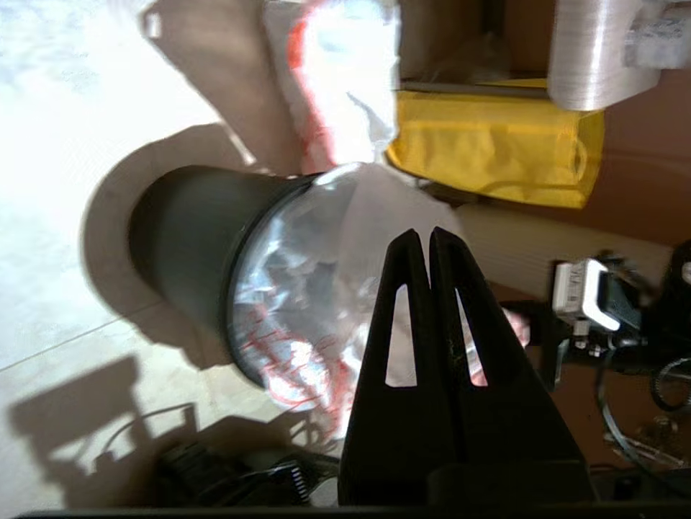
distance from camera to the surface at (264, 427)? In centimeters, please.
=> Around 91.9 centimeters
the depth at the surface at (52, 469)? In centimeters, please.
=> Around 65.0 centimeters
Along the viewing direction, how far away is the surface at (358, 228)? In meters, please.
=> Around 0.446 meters
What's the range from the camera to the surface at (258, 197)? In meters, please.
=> Around 0.466 meters
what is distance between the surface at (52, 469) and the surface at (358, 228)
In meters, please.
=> Around 0.549 meters
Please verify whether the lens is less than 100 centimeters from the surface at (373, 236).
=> Yes
